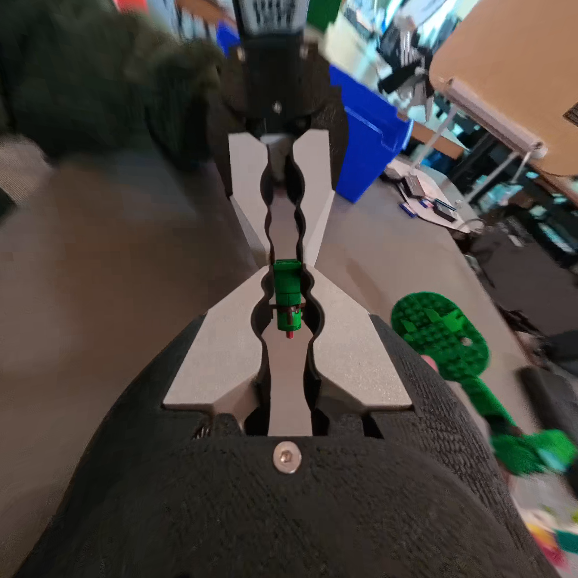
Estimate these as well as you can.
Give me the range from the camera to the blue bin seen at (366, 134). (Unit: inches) 12 in
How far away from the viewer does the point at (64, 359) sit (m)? 0.15 m
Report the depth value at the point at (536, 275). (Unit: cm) 44 cm
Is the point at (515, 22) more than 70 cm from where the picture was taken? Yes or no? No
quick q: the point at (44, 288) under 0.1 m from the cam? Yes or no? No
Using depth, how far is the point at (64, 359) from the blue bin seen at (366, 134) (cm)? 38 cm
